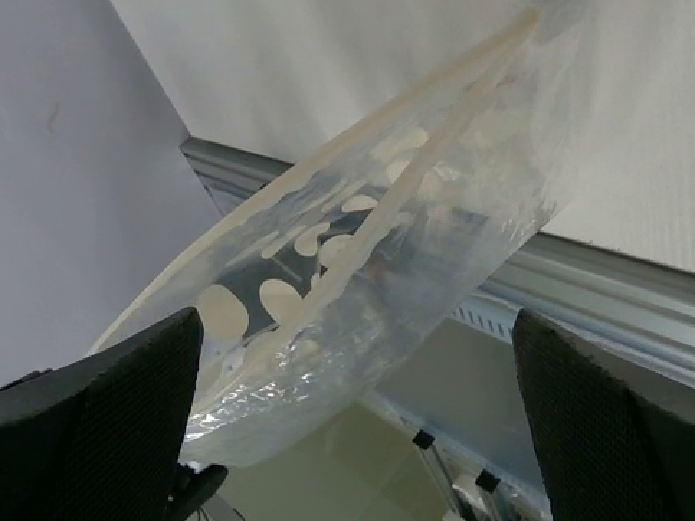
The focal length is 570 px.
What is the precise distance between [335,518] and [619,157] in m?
1.86

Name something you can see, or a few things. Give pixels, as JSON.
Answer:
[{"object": "bag", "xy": [382, 261]}]

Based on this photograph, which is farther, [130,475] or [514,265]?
[514,265]

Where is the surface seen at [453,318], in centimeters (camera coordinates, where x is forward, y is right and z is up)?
(56.6, 10.7, -5.8)

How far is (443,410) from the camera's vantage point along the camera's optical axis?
0.80 meters

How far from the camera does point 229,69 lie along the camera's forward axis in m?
0.54

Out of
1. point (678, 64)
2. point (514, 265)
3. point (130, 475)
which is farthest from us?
point (514, 265)

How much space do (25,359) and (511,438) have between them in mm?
622

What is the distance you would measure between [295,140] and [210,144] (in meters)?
0.23

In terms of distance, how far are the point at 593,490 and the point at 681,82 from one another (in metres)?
0.22

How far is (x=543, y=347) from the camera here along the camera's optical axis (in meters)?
0.12

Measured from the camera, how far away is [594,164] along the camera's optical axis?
12.41 inches

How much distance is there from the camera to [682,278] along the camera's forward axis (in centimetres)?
33.0

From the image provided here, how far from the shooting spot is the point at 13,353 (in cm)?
71.0

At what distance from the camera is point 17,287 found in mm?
691

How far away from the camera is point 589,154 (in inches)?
12.31

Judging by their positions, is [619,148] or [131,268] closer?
[619,148]

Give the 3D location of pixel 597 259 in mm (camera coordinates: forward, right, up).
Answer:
(367, 165, 1)
